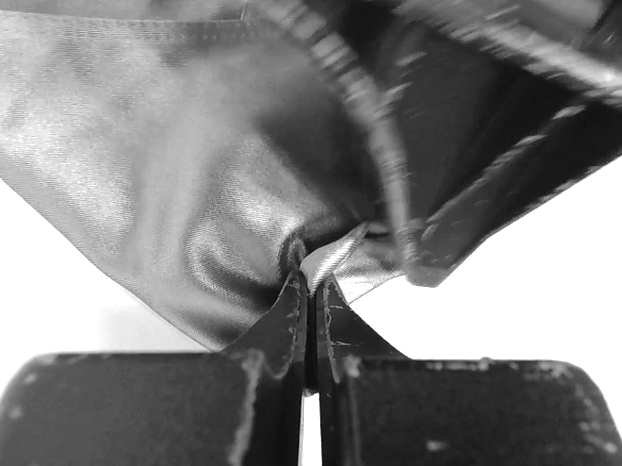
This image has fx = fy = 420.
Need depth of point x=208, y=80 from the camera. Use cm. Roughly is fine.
The camera is 15cm from point x=208, y=80.
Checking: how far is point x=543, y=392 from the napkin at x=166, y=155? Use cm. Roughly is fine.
About 14cm.
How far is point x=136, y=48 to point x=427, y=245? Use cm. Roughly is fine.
It comes to 12cm.
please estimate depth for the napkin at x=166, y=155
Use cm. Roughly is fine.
I'd say 15cm.
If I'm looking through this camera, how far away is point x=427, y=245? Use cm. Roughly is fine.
13cm, roughly.
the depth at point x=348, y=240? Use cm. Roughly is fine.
Approximately 15cm.
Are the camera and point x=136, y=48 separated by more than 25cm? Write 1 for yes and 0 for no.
0
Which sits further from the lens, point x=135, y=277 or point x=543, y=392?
point x=135, y=277
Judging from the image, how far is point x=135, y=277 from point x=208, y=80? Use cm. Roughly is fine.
They're about 8cm apart.
